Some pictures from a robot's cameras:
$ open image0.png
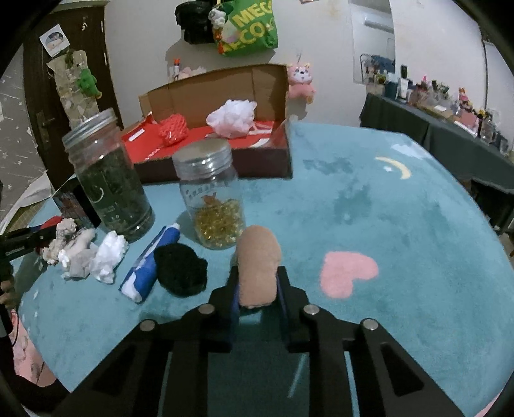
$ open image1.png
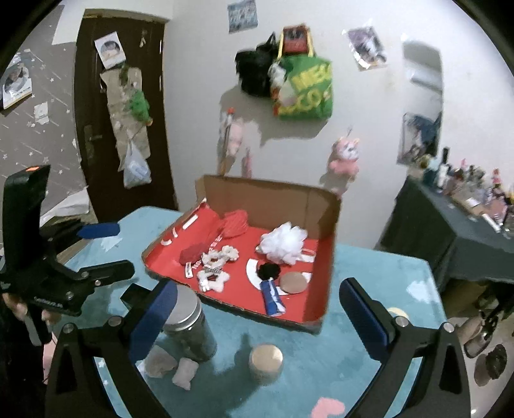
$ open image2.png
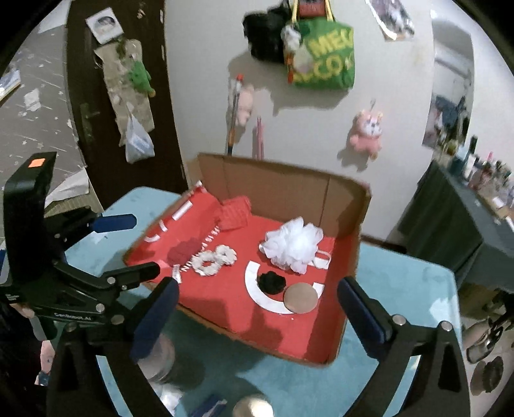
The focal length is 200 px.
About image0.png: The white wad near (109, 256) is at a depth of 5.4 in.
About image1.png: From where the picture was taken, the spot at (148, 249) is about 14.3 in away.
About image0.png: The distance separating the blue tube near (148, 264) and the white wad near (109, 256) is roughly 2.0 in.
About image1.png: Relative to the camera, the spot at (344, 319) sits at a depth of 11.5 in.
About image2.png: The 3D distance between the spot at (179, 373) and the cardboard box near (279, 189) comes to 14.1 in.
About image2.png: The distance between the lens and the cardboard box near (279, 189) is 14.7 in.
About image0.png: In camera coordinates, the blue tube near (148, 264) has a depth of 5.2 in.
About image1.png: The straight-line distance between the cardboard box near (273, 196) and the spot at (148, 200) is 52.7 in.
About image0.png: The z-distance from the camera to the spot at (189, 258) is 4.7 in.
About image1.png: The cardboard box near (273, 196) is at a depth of 18.4 in.
